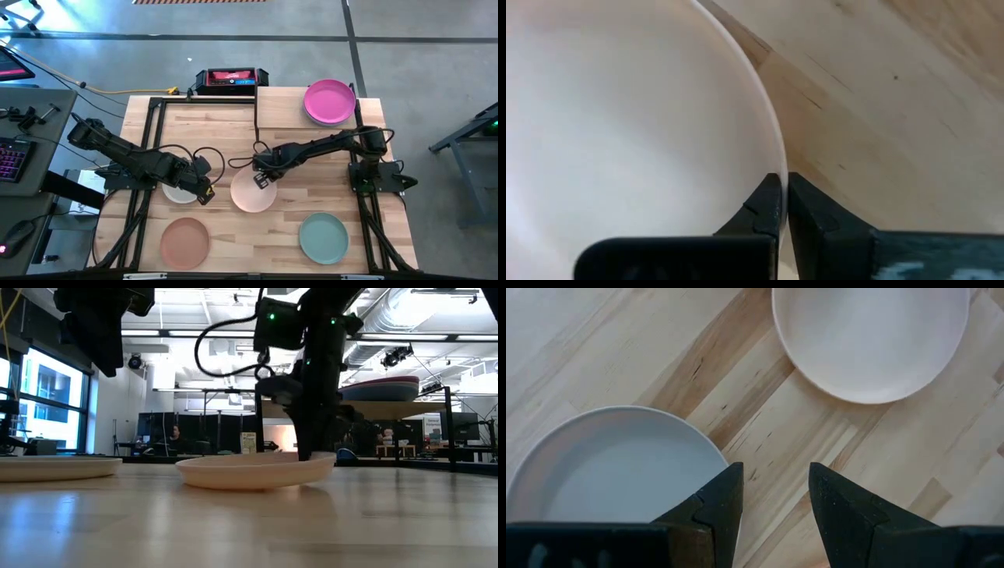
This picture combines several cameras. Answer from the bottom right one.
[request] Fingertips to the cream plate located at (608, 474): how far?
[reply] Approx. 18.4 cm
